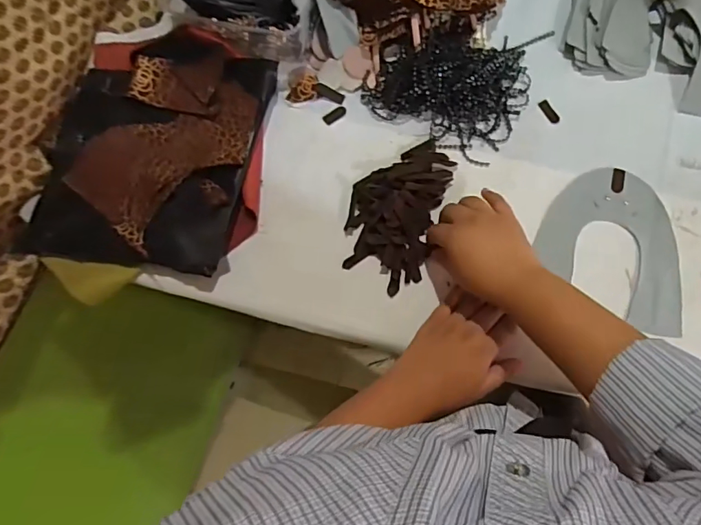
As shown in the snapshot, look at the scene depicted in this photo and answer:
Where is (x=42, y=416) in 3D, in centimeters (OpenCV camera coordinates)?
(-40.2, 20.1, 76.4)

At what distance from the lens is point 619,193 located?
1.516 ft

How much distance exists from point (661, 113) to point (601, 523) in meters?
0.463

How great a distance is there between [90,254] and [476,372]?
1.350 ft

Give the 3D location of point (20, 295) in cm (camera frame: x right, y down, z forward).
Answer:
(-36.3, 3.2, 63.7)

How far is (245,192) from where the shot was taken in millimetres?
527

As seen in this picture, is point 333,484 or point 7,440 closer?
point 333,484

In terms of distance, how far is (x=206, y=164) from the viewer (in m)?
0.523

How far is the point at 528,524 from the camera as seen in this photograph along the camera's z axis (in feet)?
0.598

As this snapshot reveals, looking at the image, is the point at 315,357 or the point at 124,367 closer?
the point at 124,367

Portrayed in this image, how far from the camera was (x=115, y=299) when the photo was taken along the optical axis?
84.9 centimetres

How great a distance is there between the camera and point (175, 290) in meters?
0.530

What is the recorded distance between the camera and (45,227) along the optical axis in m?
0.570

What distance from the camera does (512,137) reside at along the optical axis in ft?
1.646

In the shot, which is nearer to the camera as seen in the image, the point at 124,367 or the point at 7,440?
the point at 7,440

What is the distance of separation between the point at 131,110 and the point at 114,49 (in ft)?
0.280

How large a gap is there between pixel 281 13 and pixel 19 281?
42.5cm

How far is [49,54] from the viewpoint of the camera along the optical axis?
554 millimetres

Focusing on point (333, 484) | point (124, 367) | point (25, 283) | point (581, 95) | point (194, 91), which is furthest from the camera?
point (124, 367)

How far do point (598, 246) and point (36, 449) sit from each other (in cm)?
77.8

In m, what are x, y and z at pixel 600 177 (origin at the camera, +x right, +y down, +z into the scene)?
(0.264, -0.090, 0.470)

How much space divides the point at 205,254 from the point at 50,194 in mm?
191

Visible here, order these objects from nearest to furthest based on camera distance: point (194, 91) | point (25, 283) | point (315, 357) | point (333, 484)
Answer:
point (333, 484)
point (194, 91)
point (25, 283)
point (315, 357)
